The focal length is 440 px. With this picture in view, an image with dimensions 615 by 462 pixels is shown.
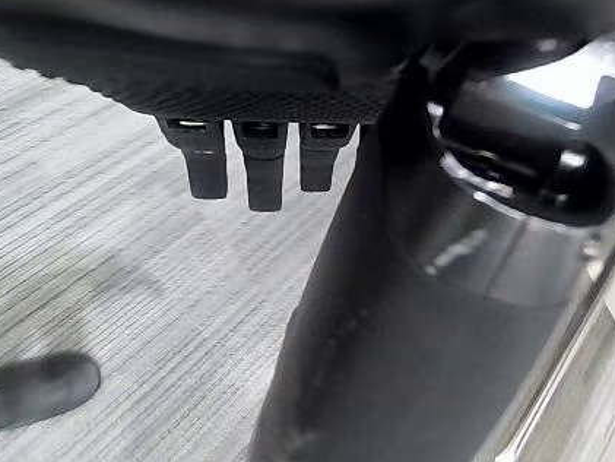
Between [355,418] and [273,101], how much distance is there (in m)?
0.060

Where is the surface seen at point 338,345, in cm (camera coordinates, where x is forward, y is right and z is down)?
(8.5, 0.6, 2.1)

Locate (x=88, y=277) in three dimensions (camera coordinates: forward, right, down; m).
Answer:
(0.585, -0.283, 0.059)

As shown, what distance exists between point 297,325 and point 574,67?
2.85 inches

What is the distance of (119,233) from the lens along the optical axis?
60.2cm

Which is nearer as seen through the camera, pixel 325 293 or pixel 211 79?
pixel 211 79

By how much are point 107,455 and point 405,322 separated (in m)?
0.638

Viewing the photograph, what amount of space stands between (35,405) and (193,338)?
0.633 ft

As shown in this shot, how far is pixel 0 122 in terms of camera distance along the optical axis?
0.548 meters

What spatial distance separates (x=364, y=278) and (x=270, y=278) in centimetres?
62.1

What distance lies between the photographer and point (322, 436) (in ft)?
0.298

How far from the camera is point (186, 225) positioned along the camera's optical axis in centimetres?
64.0

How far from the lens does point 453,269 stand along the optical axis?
69mm

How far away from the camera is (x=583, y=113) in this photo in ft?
0.220

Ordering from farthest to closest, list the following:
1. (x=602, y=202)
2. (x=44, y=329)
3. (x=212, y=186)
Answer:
(x=44, y=329), (x=212, y=186), (x=602, y=202)

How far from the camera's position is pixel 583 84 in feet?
0.214

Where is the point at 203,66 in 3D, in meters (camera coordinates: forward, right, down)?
(0.062, -0.015, -0.024)

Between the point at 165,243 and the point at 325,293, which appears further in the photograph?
the point at 165,243

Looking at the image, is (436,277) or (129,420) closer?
(436,277)

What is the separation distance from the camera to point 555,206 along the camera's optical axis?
0.066 meters

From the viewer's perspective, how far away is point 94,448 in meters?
0.582

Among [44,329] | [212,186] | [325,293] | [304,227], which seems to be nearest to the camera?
[325,293]

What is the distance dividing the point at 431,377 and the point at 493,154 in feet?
0.127
